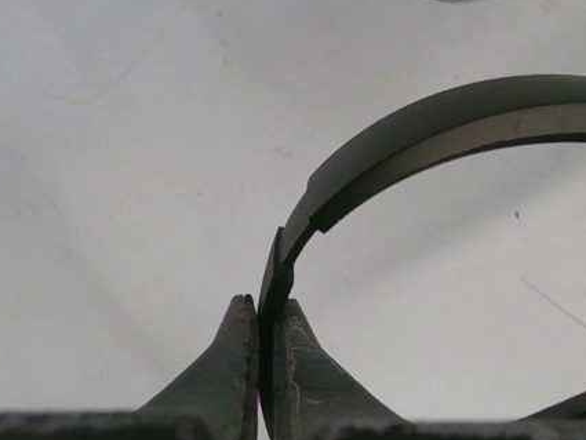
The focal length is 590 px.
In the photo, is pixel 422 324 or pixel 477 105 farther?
pixel 422 324

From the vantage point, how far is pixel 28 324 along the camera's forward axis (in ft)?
1.402

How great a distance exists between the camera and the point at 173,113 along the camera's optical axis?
0.360m

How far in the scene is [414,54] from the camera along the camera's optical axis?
1.035ft

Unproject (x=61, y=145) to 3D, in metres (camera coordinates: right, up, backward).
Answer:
(-0.152, 0.049, -0.386)

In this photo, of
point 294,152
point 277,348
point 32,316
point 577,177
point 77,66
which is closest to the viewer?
point 277,348

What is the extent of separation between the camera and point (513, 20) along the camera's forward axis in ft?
0.983

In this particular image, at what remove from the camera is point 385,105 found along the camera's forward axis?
12.81 inches

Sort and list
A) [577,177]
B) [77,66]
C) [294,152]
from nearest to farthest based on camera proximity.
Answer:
[577,177] → [294,152] → [77,66]

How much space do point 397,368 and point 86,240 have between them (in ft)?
0.723

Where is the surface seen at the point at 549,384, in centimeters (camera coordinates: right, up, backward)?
(14.5, -9.3, -33.5)

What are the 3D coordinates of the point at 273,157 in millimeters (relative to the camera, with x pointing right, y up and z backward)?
(-11, 36, -349)

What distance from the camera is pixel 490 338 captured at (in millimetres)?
338

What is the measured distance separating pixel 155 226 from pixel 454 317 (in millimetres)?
193

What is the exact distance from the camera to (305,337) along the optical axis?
0.115m

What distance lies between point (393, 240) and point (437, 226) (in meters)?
0.026

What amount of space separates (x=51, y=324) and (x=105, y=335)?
0.146ft

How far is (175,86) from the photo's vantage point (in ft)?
1.168

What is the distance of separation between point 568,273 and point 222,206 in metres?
0.200

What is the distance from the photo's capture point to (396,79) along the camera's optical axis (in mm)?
321

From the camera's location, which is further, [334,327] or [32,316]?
[32,316]

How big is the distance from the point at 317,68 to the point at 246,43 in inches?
1.74

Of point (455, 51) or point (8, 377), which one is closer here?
point (455, 51)
